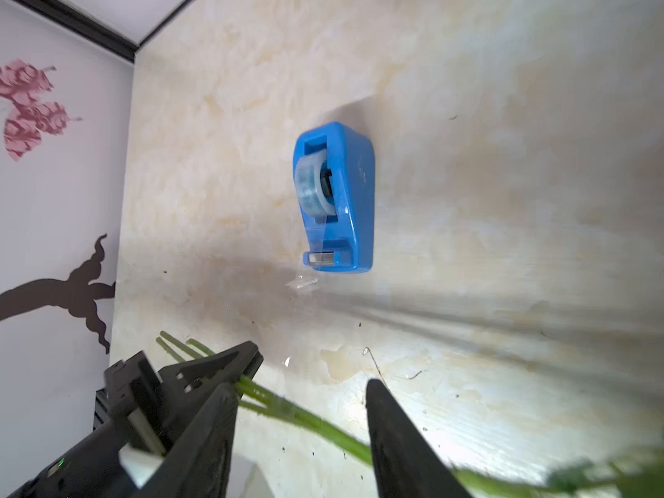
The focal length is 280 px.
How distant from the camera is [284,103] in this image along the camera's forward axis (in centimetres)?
32.1

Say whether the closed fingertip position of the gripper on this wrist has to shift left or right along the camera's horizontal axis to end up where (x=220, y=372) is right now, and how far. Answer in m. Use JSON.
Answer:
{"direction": "left", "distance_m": 0.078}

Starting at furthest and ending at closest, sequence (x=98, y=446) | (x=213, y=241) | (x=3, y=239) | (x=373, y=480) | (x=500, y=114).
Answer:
(x=3, y=239), (x=213, y=241), (x=373, y=480), (x=500, y=114), (x=98, y=446)

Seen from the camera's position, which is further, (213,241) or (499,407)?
(213,241)

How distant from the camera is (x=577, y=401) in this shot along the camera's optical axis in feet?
0.601

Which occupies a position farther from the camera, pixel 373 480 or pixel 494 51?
pixel 373 480

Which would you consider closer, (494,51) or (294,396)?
(494,51)

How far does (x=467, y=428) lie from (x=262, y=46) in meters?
0.428

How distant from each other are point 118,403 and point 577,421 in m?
0.272

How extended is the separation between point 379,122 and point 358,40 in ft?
0.281

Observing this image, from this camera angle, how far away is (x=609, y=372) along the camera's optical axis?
0.582 ft

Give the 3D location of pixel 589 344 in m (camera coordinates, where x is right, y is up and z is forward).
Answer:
(0.147, -0.051, 0.182)

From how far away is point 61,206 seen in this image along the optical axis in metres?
0.518

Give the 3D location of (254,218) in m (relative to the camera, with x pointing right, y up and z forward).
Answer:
(-0.098, 0.036, 0.337)

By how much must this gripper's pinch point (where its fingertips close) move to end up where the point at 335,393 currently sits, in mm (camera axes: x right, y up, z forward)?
(12, -78, 170)

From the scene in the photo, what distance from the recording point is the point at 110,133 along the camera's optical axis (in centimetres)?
58.2

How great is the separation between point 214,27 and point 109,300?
0.590 m

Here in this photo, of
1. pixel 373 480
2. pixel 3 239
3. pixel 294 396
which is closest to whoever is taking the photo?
pixel 373 480

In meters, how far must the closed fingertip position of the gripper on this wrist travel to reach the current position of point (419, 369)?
0.158

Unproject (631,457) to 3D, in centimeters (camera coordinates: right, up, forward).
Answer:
(15.7, -10.3, 17.2)

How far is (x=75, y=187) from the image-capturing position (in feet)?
1.757

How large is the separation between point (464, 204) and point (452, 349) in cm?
10.0

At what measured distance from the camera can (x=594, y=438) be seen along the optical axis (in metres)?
0.179

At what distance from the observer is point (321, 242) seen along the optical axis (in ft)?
0.805

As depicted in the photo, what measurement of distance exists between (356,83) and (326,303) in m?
0.202

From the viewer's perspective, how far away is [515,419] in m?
0.198

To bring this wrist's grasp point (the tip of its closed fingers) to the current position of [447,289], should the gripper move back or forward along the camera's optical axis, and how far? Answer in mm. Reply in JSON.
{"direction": "forward", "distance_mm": 125}
